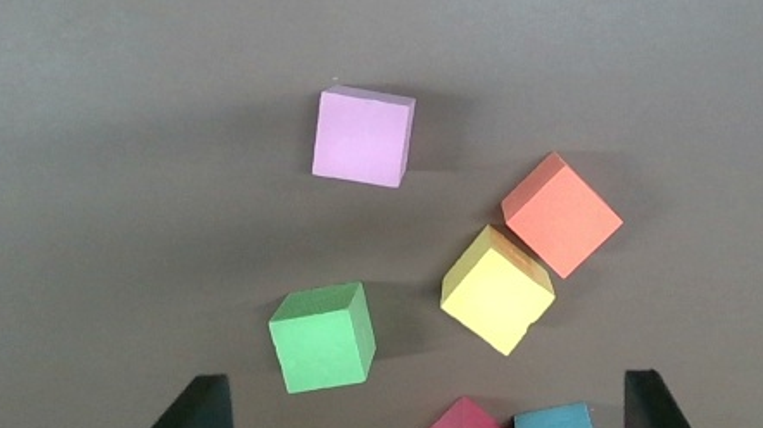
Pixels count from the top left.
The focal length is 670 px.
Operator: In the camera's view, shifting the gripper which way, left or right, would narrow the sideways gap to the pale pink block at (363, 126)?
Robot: left
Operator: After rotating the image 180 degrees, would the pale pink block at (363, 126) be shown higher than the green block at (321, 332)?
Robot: no
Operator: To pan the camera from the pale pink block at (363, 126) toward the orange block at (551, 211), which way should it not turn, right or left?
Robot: left
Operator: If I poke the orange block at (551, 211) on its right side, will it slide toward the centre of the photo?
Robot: yes
